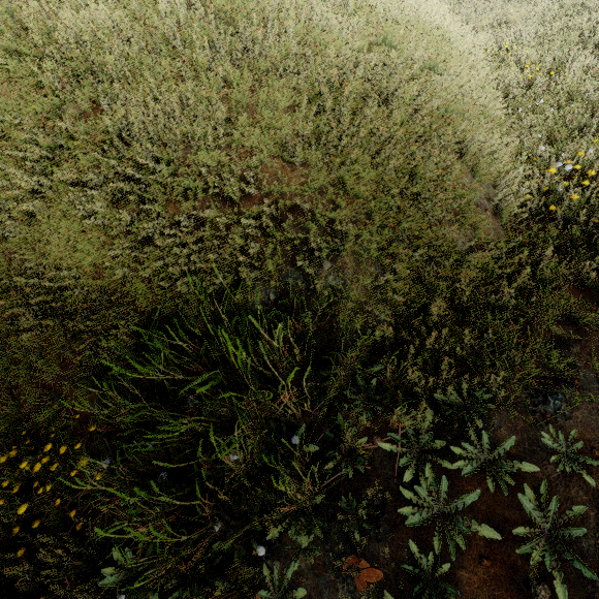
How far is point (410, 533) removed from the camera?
4.71 feet

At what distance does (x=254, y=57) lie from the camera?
2128 millimetres

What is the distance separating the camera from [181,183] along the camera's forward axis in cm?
205

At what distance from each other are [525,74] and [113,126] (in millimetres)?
4468

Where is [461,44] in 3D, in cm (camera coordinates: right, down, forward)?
(193, -305, 391)

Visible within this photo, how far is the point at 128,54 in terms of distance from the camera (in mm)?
2152

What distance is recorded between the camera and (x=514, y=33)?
518 centimetres

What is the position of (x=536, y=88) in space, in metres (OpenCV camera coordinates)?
(2.69, -2.41, 3.75)

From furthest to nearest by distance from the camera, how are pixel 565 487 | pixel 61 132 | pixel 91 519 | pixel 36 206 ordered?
pixel 36 206 → pixel 61 132 → pixel 91 519 → pixel 565 487

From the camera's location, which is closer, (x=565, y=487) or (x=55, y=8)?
(x=565, y=487)

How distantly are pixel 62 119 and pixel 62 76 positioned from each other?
26 cm

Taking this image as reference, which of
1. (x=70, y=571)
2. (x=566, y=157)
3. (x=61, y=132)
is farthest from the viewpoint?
(x=566, y=157)

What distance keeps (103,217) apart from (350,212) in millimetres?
1584

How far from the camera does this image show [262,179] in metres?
1.98

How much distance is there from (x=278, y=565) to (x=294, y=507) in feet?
0.76

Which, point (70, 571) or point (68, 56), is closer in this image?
point (70, 571)

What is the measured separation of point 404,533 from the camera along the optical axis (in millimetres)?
1441

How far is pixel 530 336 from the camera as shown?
1891 millimetres

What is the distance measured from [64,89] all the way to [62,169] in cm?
48

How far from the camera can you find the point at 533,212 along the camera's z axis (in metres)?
2.43

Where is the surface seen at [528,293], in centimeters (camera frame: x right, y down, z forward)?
(141, -4, 206)

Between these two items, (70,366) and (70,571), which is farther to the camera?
(70,366)

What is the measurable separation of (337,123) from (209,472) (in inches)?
85.6
